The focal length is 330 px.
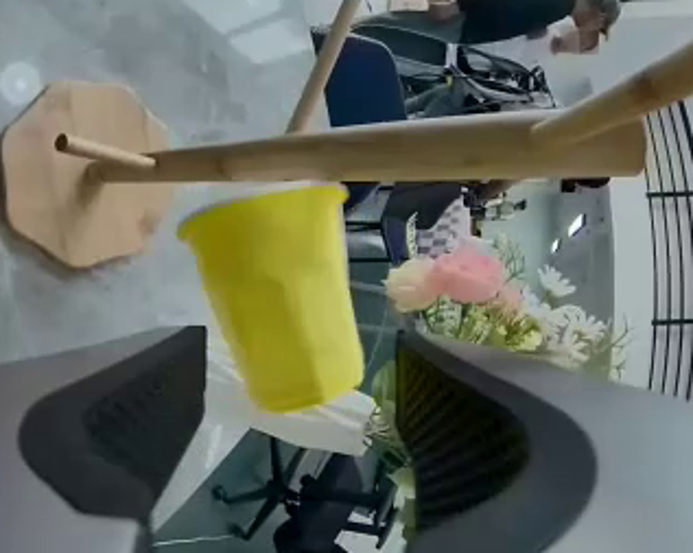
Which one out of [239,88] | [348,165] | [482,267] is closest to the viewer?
[348,165]

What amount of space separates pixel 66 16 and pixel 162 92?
0.118m

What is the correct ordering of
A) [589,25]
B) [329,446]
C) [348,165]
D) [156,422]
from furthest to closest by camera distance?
[589,25] > [329,446] > [348,165] > [156,422]

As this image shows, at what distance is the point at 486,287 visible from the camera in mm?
190

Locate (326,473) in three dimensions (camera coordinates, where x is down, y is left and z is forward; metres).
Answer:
(0.895, 0.069, 1.491)

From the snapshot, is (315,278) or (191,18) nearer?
(315,278)

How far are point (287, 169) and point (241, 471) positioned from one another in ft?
6.255

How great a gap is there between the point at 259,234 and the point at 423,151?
2.42 inches

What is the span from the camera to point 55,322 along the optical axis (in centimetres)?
22.2

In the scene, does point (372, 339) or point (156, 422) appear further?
point (372, 339)

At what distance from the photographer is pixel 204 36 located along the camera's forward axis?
28.4 centimetres

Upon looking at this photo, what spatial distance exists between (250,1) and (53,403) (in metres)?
0.486

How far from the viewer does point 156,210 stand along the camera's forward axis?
0.277 meters

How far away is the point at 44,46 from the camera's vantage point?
0.151 m

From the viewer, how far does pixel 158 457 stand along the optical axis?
0.082 m

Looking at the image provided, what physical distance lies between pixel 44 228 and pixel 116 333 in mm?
122

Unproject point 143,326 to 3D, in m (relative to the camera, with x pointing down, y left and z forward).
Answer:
(0.060, 0.196, 0.300)

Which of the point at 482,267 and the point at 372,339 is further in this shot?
the point at 372,339

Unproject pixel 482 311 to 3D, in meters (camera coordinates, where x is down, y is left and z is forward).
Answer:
(0.026, -0.090, 0.225)

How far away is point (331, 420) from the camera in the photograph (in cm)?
27.2

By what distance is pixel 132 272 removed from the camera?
0.911 feet

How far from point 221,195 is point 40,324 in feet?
0.760

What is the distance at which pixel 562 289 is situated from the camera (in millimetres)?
239
